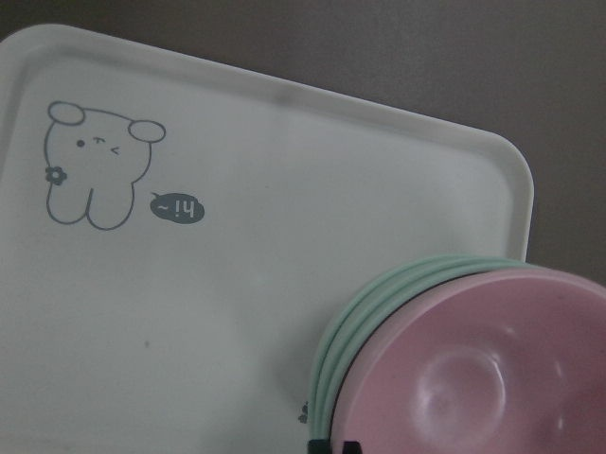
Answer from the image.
**Question:** More than 96 millimeters wide: is that true of the small rabbit? Write 1 for yes and 0 for no.
**Answer:** 0

**Question:** If I'm looking through this camera, how far away is the green bowls (mm)?
**Answer:** 206

**Question:** Give the depth of the small rabbit relative to the camera. Give it in mm.
**Answer:** 230

